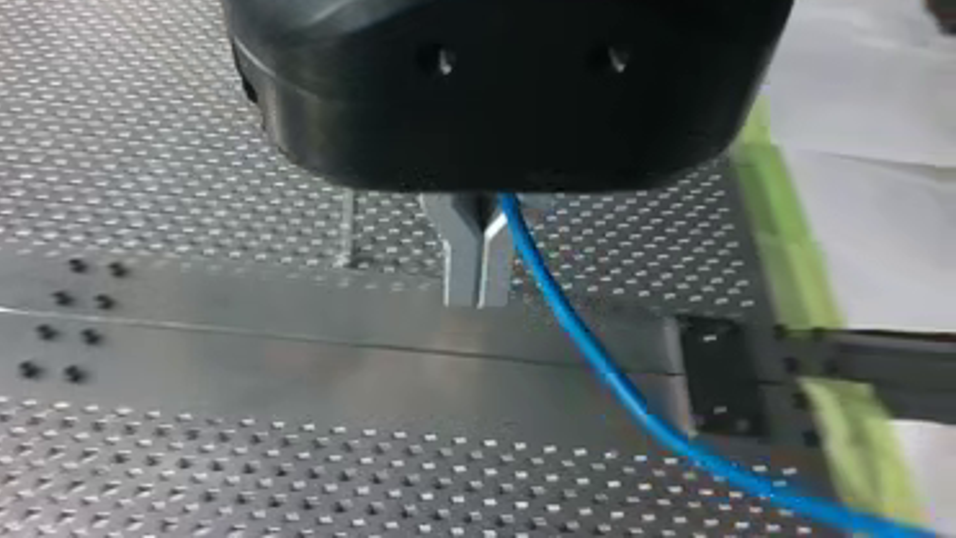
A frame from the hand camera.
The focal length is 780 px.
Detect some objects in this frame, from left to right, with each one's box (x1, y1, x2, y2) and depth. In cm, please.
1. black metal bracket: [678, 317, 770, 438], 55.3 cm
2. green tape: [732, 98, 923, 523], 53.0 cm

